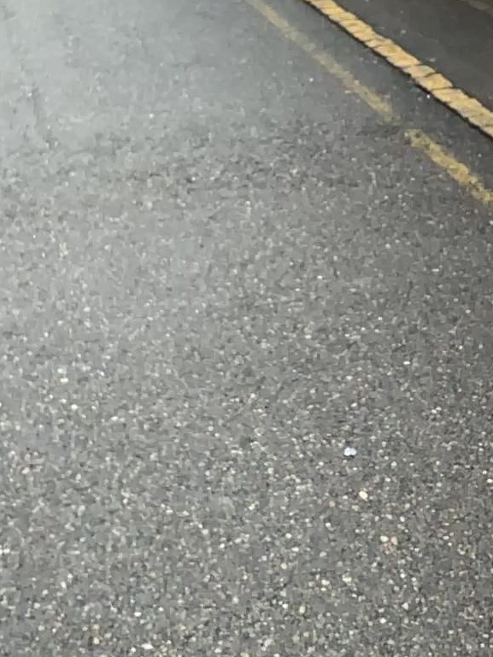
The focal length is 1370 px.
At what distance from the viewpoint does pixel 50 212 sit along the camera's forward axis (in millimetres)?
4566

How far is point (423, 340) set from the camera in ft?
11.8

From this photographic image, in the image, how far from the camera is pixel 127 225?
14.5 feet

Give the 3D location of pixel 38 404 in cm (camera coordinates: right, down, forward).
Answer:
(-50, 18, 337)

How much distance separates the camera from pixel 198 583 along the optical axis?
270 centimetres

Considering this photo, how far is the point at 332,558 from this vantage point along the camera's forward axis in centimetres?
276

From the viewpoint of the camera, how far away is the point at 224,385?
3.42 m

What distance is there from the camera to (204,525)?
9.44ft

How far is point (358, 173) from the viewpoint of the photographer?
4.74 metres

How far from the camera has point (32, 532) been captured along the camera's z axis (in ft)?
9.46
